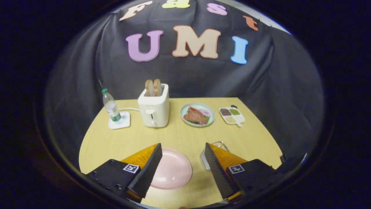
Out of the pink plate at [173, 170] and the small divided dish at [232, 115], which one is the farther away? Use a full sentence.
Comparing how far the pink plate at [173, 170] and the small divided dish at [232, 115] are from the camera, the farther is the small divided dish.

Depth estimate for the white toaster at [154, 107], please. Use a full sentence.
The z-distance from the camera to the white toaster at [154, 107] is 36.6 centimetres.

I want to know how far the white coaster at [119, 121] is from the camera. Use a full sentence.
Relative to the camera, the white coaster at [119, 121] sits at a depth of 41.0 centimetres.

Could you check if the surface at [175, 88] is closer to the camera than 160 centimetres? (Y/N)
Y

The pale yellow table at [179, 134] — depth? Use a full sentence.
From where the picture was taken, the pale yellow table at [179, 134] is about 43.0 centimetres away.

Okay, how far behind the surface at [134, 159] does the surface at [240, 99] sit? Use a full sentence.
From the camera, the surface at [240, 99] is more distant than the surface at [134, 159] by 79.0 centimetres.

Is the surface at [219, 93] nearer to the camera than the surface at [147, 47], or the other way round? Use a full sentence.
Comparing the surface at [147, 47] and the surface at [219, 93], the smaller distance from the camera belongs to the surface at [147, 47].

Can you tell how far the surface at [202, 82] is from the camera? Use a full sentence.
In camera coordinates, the surface at [202, 82] has a depth of 75.2 centimetres.

